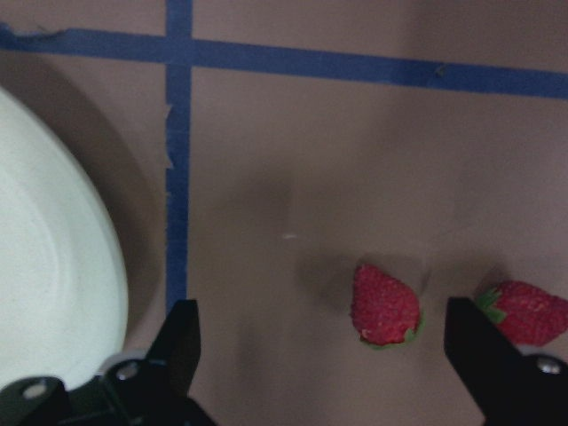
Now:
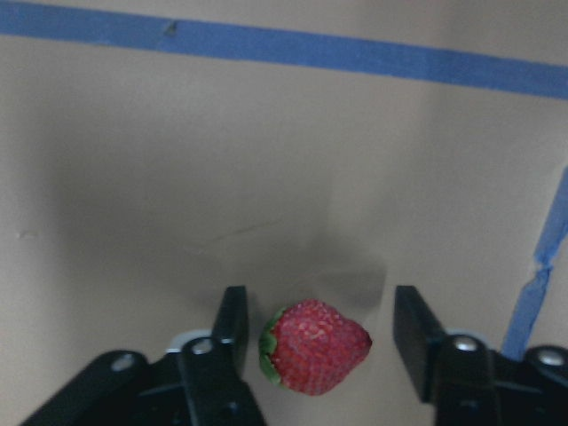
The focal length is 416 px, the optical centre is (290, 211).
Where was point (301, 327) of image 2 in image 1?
[523, 303]
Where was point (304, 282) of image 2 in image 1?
[507, 266]
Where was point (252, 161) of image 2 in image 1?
[484, 172]
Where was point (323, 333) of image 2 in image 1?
[543, 306]
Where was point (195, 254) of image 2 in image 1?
[424, 246]
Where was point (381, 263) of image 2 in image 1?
out of view
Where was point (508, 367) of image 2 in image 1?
on the gripper
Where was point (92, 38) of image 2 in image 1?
[377, 79]
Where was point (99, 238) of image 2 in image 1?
[349, 235]
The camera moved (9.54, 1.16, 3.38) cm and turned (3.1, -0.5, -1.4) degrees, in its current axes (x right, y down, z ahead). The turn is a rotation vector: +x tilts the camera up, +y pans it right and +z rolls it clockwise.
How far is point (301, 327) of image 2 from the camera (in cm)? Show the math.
Same point in image 1: (523, 303)
Lens distortion: small
Without the rotation = (523, 303) rotated by (-3.1, 0.5, 1.4) degrees = (528, 333)
Shift in x = 528 - 301 = 227 px
Pixels from centre = 528 - 290 = 238 px
Depth = (focal length * move right - pixels from centre * move ahead) / shift = (416 * 9.54 - 238 * 3.38) / 227 = (3968.64 - 804.44) / 227 = 3164.2 / 227 = 13.9 cm
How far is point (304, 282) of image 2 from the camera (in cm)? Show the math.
Same point in image 1: (507, 266)
Lens distortion: small
Without the rotation = (507, 266) rotated by (-3.1, 0.5, 1.4) degrees = (512, 295)
Shift in x = 512 - 304 = 208 px
Pixels from centre = 512 - 290 = 222 px
Depth = (focal length * move right - pixels from centre * move ahead) / shift = (416 * 9.54 - 222 * 3.38) / 208 = (3968.64 - 750.36) / 208 = 3218.28 / 208 = 15.5 cm
